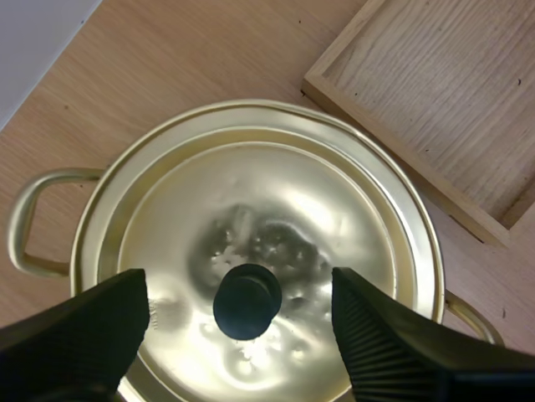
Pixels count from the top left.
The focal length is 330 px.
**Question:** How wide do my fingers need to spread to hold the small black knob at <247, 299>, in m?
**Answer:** I'd estimate 0.024 m.

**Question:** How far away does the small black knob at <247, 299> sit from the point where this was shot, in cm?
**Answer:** About 12.1 cm.

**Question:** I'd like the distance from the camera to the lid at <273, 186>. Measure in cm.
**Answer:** Approximately 14.8 cm.

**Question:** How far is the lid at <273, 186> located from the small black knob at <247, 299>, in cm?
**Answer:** Roughly 5.2 cm in a straight line.

